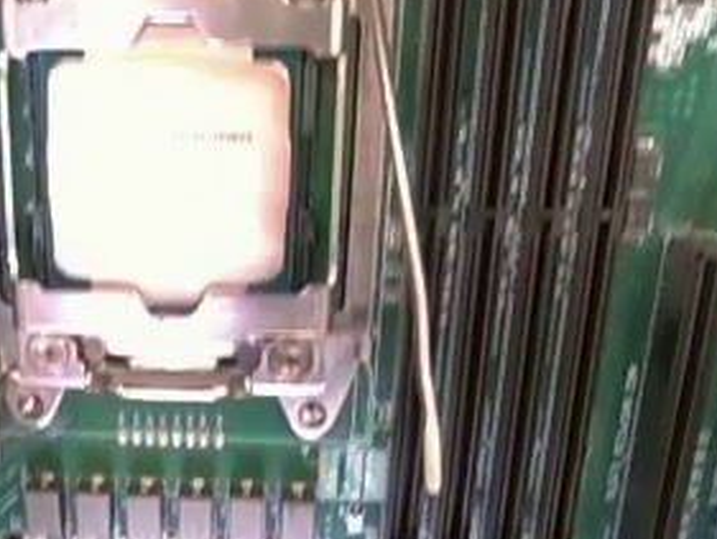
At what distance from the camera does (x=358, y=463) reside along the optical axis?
20.5 cm

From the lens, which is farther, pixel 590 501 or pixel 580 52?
pixel 590 501

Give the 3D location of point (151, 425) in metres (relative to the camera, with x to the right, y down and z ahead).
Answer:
(-0.042, 0.031, 0.198)

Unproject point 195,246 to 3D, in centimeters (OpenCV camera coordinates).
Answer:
(-3.0, -0.4, 18.3)

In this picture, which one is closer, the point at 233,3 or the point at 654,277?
the point at 233,3

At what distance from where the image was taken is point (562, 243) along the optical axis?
7.75 inches

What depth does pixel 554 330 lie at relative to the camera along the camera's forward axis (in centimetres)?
20.1

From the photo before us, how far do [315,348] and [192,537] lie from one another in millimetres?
47

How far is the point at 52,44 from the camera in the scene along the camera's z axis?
173mm

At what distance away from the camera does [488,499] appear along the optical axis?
205mm

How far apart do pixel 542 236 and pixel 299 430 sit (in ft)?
0.191

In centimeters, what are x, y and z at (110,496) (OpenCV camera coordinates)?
(-5.0, 4.6, 19.6)

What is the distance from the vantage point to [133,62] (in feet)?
0.574

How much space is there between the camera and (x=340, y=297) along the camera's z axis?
0.195 meters

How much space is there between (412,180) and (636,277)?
1.85 inches

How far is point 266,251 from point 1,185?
52mm

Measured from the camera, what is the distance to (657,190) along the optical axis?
19.8 cm

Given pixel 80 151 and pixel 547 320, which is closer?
pixel 80 151

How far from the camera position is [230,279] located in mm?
186

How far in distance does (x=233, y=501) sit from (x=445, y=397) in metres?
0.047

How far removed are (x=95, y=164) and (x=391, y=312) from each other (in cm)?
6.2
